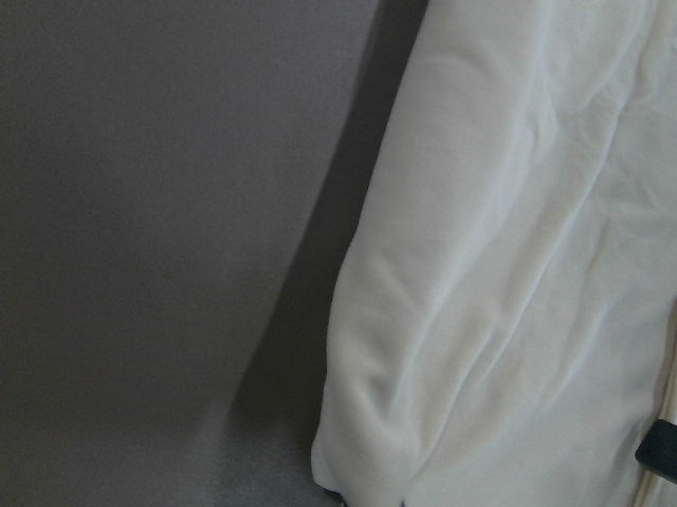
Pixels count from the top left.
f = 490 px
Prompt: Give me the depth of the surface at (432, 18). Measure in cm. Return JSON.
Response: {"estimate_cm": 16.9}

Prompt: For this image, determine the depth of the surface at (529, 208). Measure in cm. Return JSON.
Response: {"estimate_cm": 19.7}

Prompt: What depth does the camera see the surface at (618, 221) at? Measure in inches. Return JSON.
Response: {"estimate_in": 8.6}

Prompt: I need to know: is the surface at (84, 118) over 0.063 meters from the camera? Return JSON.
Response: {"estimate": true}

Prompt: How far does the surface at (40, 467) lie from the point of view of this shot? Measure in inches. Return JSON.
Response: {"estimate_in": 5.2}

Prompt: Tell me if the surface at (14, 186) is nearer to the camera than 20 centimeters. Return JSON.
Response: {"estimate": true}

